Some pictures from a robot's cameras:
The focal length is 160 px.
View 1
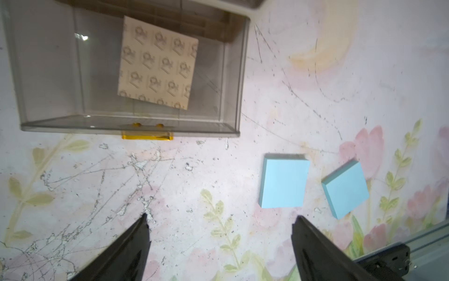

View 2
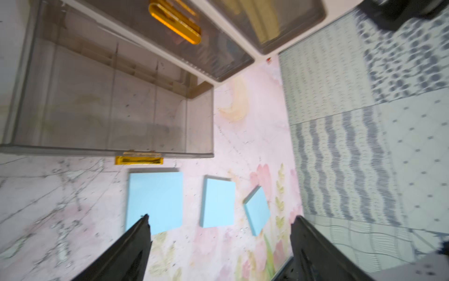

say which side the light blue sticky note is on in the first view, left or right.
right
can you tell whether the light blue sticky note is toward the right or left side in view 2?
left
